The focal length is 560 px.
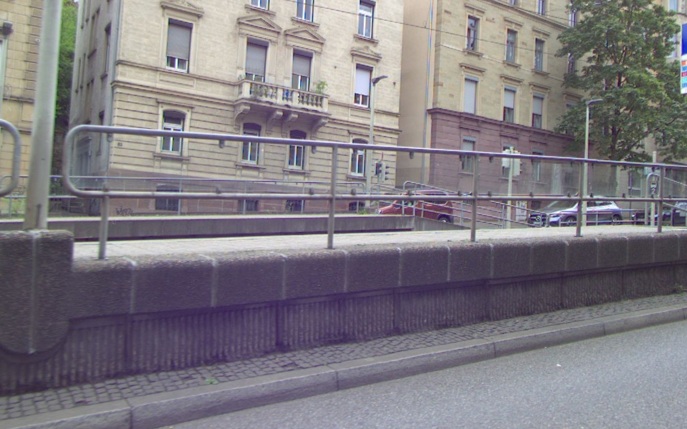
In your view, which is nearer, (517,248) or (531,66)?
(517,248)

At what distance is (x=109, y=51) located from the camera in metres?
22.4

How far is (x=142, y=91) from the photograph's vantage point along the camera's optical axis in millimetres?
21825

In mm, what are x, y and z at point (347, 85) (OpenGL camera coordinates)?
(177, 6174, -27764)

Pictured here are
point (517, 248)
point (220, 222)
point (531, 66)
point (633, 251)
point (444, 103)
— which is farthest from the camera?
point (531, 66)

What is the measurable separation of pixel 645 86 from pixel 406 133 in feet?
41.7

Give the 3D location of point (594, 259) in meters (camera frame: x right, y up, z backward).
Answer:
(2.89, -0.49, -6.82)

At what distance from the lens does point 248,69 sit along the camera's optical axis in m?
24.9

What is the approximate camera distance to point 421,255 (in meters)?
5.27

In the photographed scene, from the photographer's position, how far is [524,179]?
117ft

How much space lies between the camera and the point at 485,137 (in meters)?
33.6

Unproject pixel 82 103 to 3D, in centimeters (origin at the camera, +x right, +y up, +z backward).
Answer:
(-1320, 536, -2698)

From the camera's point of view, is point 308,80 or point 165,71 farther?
point 308,80

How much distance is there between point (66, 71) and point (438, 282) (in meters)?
36.6

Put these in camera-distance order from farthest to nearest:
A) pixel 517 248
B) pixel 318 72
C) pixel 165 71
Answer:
pixel 318 72 > pixel 165 71 > pixel 517 248

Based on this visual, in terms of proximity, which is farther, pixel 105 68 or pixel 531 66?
pixel 531 66

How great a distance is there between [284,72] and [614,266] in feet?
67.6

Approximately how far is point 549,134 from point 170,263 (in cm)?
3668

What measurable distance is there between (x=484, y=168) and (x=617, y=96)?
8.74 m

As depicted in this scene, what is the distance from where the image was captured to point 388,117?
29.4 meters

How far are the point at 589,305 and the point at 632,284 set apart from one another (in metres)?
1.10

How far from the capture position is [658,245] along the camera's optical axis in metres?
7.67

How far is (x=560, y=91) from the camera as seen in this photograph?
37677 mm
